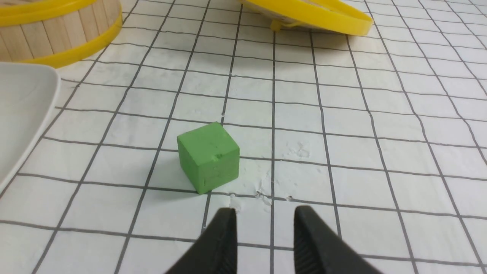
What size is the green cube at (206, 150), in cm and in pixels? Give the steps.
True size: about 4.6 cm
Edges: (196, 129), (223, 184)
Size in the image = sqrt((223 - 196)^2 + (184 - 129)^2) = 61 px
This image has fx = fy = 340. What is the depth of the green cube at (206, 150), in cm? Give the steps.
Distance = focal length * true size / size in the image = 340 * 4.6 / 61 = 25.6 cm
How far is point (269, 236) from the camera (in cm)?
23.7
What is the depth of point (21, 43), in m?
0.327
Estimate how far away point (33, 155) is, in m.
0.274
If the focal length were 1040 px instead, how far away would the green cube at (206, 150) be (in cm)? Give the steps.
Distance = focal length * true size / size in the image = 1040 * 4.6 / 61 = 78.4 cm
